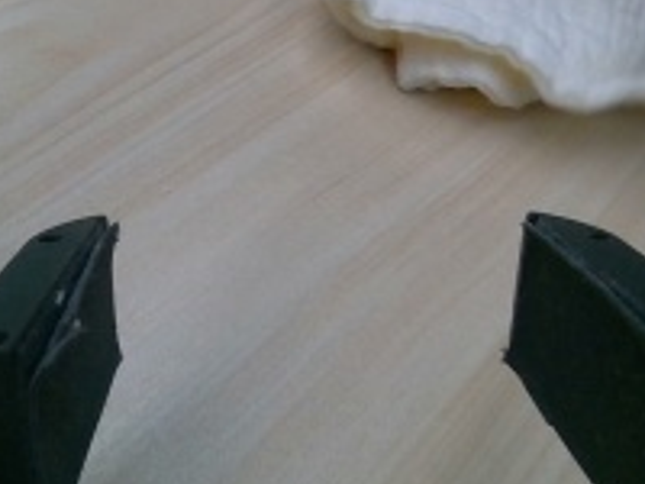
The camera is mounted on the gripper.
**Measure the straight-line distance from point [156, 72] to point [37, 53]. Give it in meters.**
0.033 metres

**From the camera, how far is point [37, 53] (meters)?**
0.185 metres

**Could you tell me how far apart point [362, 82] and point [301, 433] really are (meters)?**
0.113 metres

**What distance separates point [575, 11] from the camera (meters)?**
0.233 metres

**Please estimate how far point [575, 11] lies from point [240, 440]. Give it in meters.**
0.176 metres

